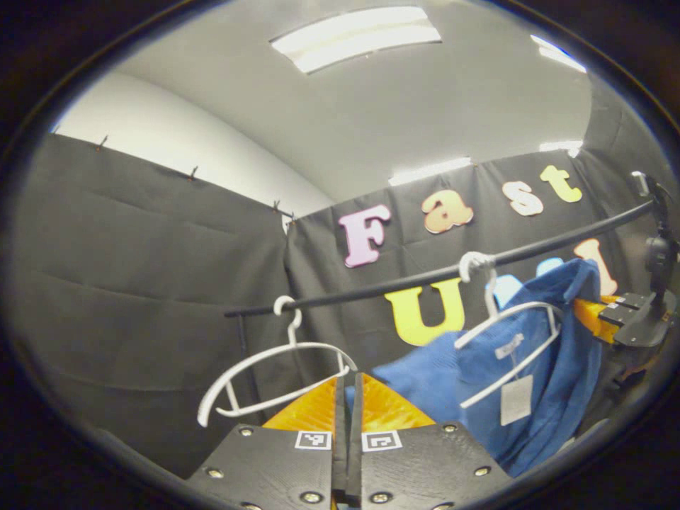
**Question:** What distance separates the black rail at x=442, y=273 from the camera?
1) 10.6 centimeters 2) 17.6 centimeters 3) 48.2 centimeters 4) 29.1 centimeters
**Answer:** 4)

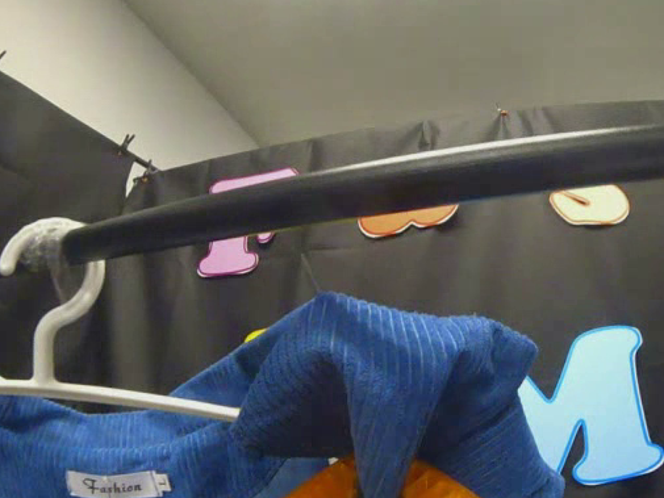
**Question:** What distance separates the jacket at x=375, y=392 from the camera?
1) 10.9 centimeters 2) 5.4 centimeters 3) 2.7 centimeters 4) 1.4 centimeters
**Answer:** 1)

